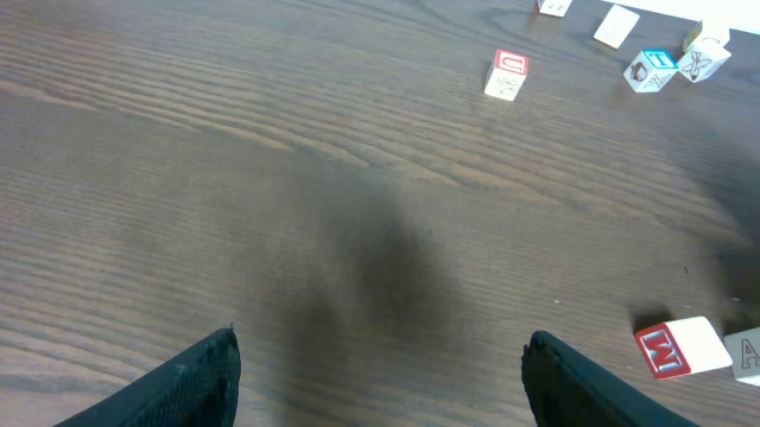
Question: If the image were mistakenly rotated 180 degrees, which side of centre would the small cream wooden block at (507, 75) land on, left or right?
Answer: Left

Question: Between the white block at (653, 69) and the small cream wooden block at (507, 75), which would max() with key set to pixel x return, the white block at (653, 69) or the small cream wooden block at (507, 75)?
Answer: The white block

